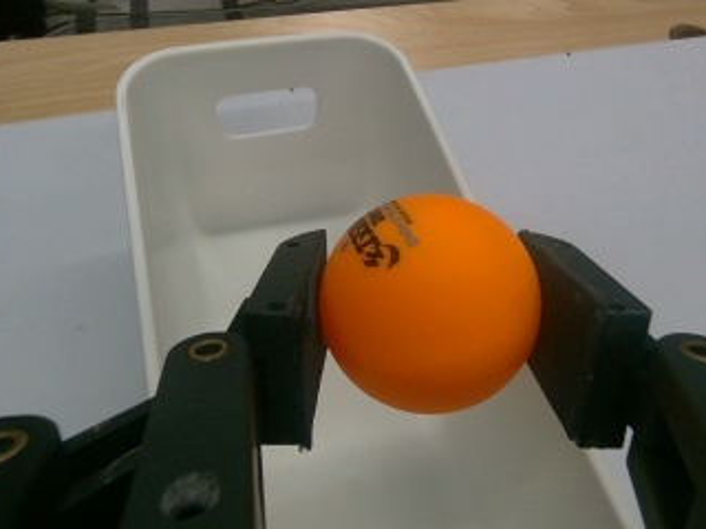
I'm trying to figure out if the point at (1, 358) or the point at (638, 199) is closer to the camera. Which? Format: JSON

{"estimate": "point at (1, 358)"}

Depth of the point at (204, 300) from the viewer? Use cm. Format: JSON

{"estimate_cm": 22.5}

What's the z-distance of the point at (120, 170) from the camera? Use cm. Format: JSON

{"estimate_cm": 26.7}

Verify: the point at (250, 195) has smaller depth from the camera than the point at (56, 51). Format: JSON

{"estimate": true}

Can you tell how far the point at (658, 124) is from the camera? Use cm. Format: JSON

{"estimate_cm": 31.2}

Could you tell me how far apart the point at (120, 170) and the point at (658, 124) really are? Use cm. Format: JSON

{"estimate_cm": 33.9}

